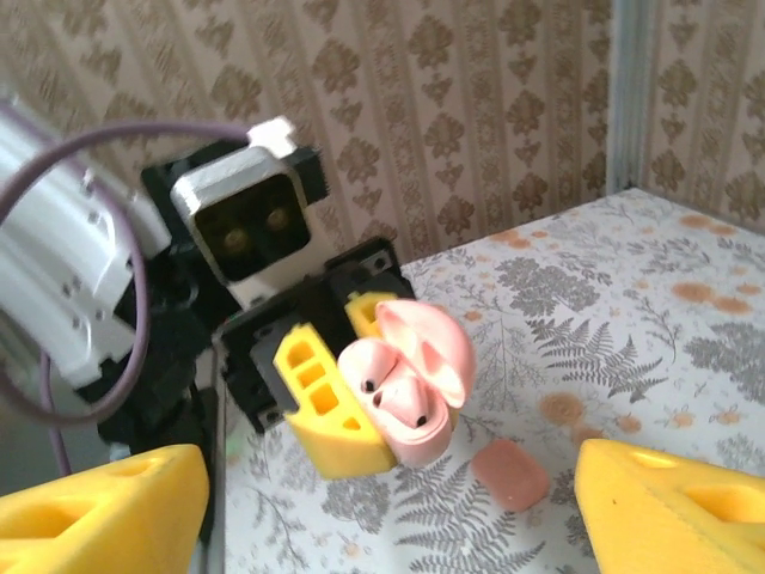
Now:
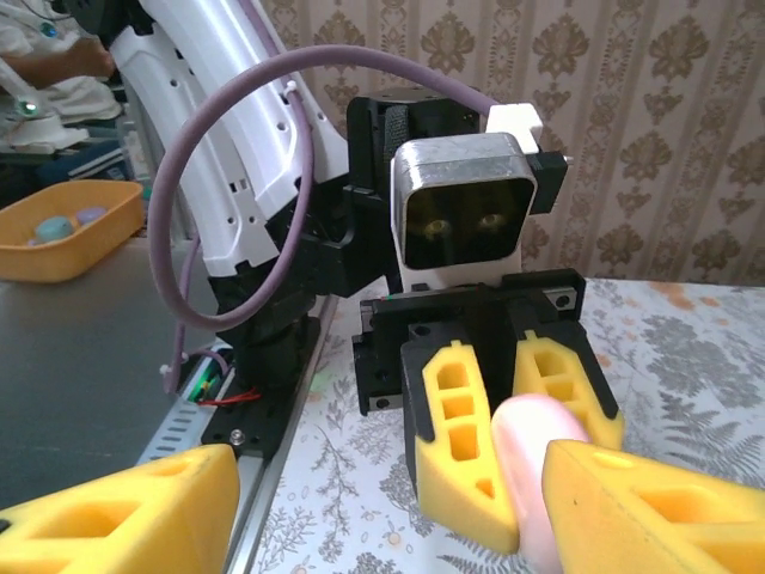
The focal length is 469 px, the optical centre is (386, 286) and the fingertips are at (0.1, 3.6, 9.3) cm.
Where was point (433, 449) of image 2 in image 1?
[301, 416]
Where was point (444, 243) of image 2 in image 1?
[249, 251]
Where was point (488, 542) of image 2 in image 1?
[368, 465]
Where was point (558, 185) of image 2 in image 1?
[320, 172]
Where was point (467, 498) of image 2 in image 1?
[339, 438]
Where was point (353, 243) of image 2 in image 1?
[200, 297]
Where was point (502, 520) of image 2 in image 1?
[371, 441]
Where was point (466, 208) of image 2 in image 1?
[250, 215]
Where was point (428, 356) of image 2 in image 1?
[275, 348]
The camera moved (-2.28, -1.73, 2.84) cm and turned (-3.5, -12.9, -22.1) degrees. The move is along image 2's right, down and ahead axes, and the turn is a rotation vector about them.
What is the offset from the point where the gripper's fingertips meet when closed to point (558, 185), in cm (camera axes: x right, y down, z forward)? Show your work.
Same point in image 1: (320, 172)
Lens distortion: small
Without the rotation = (320, 172) rotated by (3.5, 12.9, 22.1) degrees = (478, 145)
Disparity in x = 478 - 558 = -80 px
Pixels from centre = 478 - 386 = 92 px
Depth = (focal length · move right - pixels from centre · move ahead) / disparity = (469 · (-2.28) - 92 · 2.84) / (-80) = (-1069.32 - 261.28) / (-80) = -1330.6 / (-80) = 16.6 cm
Right of the camera = (x - centre x) · depth / focal length = (558 - 386) · 16.6 / 469 = 6.1 cm
Down from the camera = (y - centre y) · depth / focal length = (185 - 286) · 16.6 / 469 = -3.6 cm
From the fingertips = (right, down, depth) - fingertips = (6.1, -3.6, 16.6) - (0.1, 3.6, 9.3) = (6.0, -7.2, 7.3) cm
Between the fingers? no
